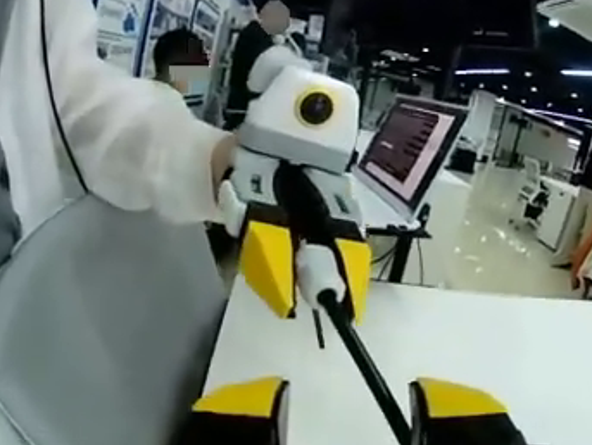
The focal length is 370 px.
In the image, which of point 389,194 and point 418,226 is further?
point 389,194

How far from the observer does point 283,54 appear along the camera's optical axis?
0.250m

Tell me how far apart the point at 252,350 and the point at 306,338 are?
0.294 feet

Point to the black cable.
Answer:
[359, 364]

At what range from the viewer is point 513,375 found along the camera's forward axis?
0.484 metres

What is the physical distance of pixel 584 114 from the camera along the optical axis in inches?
175.75

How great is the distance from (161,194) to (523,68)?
6004 millimetres

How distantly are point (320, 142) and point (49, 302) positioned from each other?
10.03 inches

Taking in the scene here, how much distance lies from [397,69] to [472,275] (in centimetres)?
292.1

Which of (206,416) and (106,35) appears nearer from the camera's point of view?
(206,416)

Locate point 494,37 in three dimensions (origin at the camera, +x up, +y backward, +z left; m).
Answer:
(0.305, -0.466, -0.309)

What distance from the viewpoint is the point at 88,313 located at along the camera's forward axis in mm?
297

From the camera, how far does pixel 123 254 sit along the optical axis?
37.4 centimetres

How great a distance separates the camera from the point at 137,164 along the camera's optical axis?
1.041 feet

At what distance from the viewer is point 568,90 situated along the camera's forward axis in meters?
4.402

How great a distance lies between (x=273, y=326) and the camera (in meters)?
0.555

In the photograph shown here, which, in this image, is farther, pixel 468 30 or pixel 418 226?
pixel 418 226

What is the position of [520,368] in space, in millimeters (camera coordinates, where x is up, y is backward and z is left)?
(-257, -500, -375)
